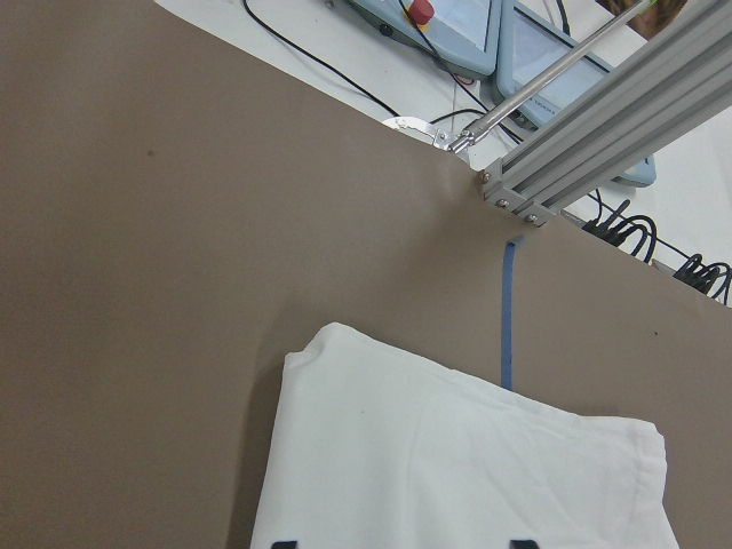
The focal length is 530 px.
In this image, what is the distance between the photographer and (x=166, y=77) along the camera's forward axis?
1.123ft

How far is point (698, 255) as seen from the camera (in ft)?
2.183

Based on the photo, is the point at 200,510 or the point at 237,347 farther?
the point at 237,347

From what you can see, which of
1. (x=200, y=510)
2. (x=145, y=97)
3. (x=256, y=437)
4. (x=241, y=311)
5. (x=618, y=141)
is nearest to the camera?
(x=200, y=510)

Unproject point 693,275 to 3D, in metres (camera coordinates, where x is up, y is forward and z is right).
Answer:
(0.003, 0.660, 0.407)

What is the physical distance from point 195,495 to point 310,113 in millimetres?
266

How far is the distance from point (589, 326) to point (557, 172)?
139 millimetres

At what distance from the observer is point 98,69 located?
0.320 m

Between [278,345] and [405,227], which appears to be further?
[405,227]

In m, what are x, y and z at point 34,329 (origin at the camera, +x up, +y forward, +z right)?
(-0.025, 0.251, -0.157)

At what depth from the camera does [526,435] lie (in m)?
0.374

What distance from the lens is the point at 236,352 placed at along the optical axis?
295 mm

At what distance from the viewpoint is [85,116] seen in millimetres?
305

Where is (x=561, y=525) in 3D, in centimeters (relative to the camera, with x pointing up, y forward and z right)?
(-16.8, 35.9, 13.1)

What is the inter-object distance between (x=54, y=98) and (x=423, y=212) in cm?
25.2

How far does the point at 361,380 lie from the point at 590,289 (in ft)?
0.850

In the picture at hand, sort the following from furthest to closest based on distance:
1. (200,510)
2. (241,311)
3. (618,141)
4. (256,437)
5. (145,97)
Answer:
(618,141) > (145,97) > (241,311) > (256,437) > (200,510)

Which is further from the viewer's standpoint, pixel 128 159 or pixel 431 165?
pixel 431 165

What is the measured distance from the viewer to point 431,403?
0.345 m

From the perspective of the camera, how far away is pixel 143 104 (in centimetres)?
32.6

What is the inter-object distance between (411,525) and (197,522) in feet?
0.398

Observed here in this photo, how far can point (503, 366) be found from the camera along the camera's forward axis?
0.390m

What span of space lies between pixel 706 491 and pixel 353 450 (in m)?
0.338
